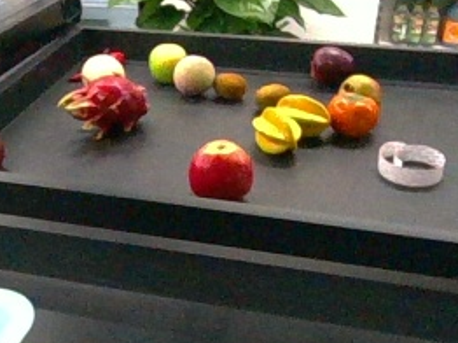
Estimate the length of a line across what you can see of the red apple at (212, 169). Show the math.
Real size ~ 8.9 cm
Edges: (189, 169), (252, 169)
Size in pixels = 252 - 189 = 63 px
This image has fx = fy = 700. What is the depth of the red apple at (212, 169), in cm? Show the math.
Depth = focal length * real size / size in pixels = 700 * 8.9 / 63 = 98.9 cm
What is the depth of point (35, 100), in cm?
134.8
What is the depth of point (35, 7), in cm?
145.8
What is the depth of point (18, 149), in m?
1.157
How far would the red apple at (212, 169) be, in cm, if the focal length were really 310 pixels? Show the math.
Depth = focal length * real size / size in pixels = 310 * 8.9 / 63 = 43.8 cm
